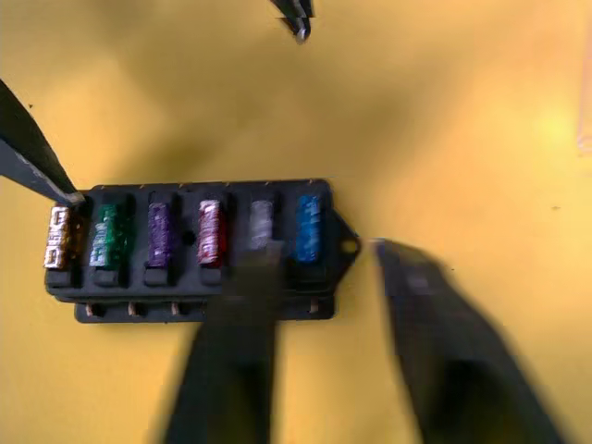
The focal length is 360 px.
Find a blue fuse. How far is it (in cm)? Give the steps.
Position in the image: (307, 252)
Edge pixels: (308, 195), (308, 263)
Apparent size = 263 - 195 = 68 px
Physical size ≈ 2.2 cm
Depth = focal length × physical size / apparent size = 360 × 2.2 / 68 = 11.6 cm
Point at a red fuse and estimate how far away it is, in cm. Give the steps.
Position in the image: (213, 236)
Edge pixels: (211, 200), (211, 266)
Apparent size = 266 - 200 = 66 px
Physical size ≈ 2.2 cm
Depth = focal length × physical size / apparent size = 360 × 2.2 / 66 = 12.0 cm
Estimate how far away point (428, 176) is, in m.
0.143
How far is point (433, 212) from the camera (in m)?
0.139
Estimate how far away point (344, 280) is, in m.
0.133
